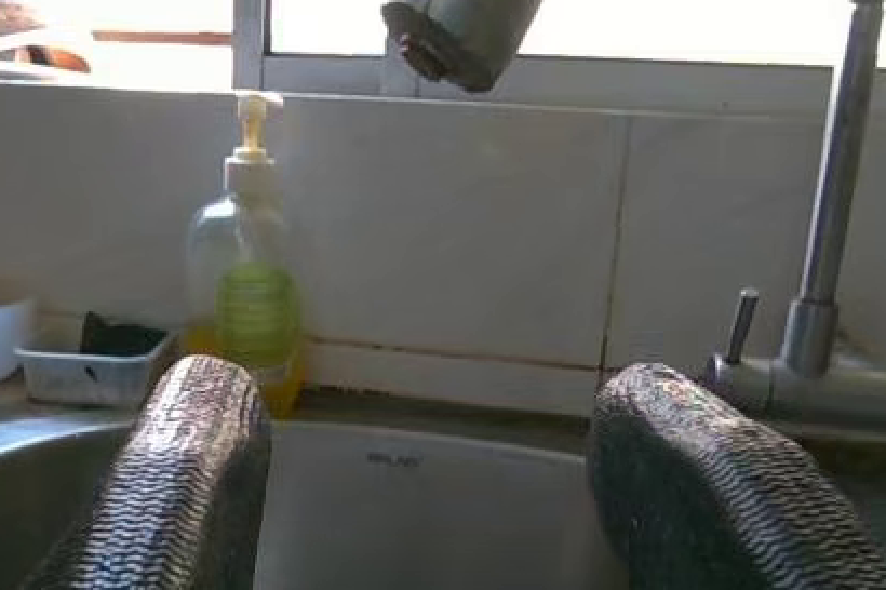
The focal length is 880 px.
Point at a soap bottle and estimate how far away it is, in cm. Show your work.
Location: (245, 297)
Edge pixels: (186, 253), (288, 253)
Apparent size = 288 - 186 = 102 px
Real size: about 6.3 cm
Depth = focal length * real size / apparent size = 880 * 6.3 / 102 = 54.4 cm
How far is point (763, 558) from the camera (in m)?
0.066
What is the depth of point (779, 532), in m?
0.066
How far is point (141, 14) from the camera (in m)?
0.720
